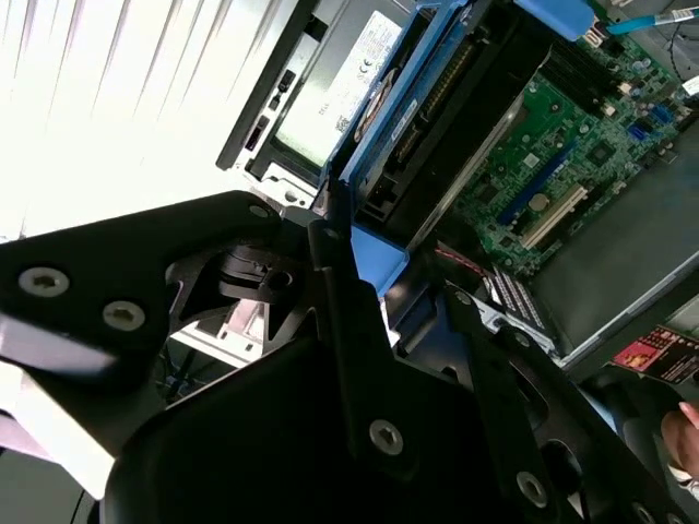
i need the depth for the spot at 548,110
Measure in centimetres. 41.7
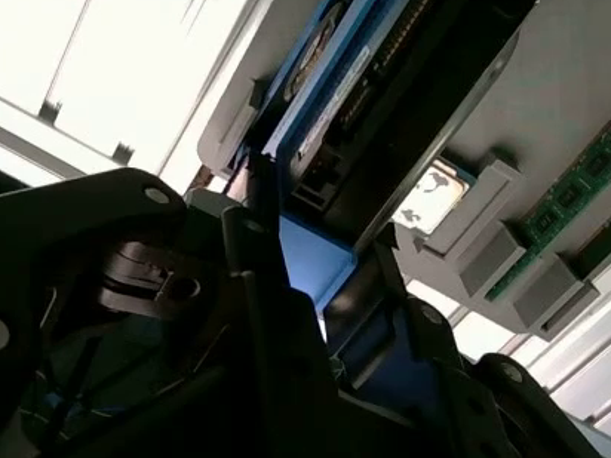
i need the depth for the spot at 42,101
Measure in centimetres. 27.1
